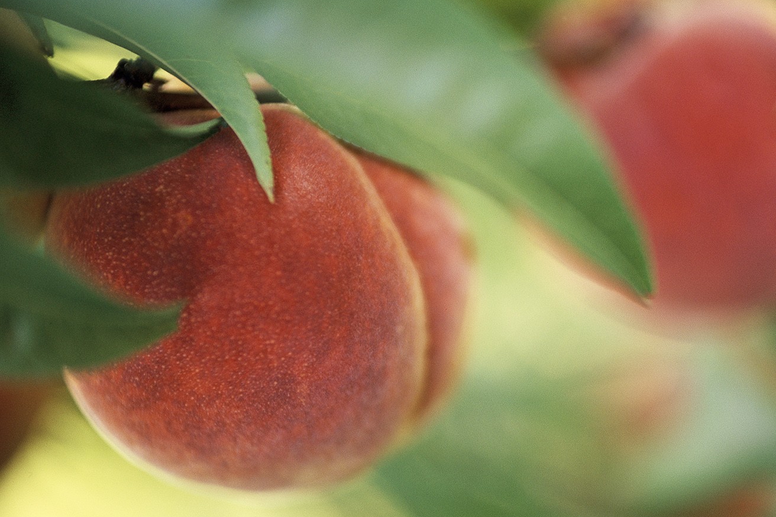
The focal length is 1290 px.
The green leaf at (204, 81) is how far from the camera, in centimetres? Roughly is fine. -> approx. 20 cm
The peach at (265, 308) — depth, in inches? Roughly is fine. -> approx. 9 in
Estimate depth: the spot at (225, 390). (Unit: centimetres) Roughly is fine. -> approx. 23 cm
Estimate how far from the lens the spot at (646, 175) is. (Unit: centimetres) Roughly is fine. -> approx. 33 cm
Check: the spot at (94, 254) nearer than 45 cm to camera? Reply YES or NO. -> YES
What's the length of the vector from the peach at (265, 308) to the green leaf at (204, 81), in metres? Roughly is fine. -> approx. 0.04 m
